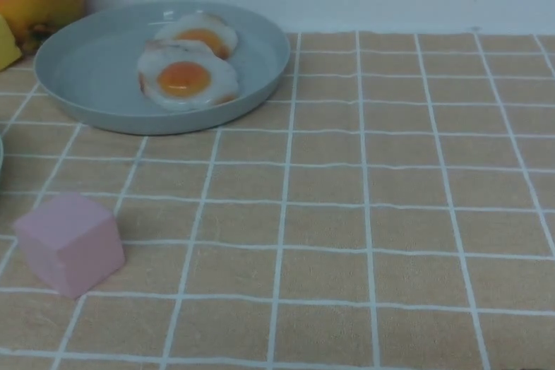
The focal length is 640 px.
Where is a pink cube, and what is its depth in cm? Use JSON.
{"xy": [71, 243], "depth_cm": 30.1}
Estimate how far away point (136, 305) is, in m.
0.316
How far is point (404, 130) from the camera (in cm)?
42.6
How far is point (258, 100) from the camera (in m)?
0.443
